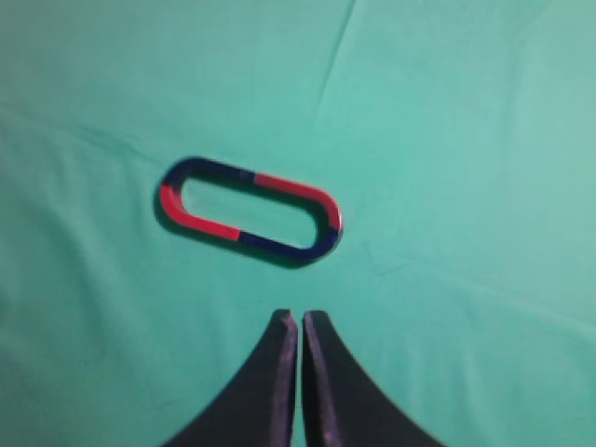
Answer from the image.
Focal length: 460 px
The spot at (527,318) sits 390 mm from the camera.
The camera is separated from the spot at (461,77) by 422 mm.
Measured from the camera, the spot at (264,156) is 450 mm away.
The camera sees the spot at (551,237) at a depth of 394 mm.
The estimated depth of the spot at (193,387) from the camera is 408 mm.
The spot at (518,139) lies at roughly 407 mm from the camera.
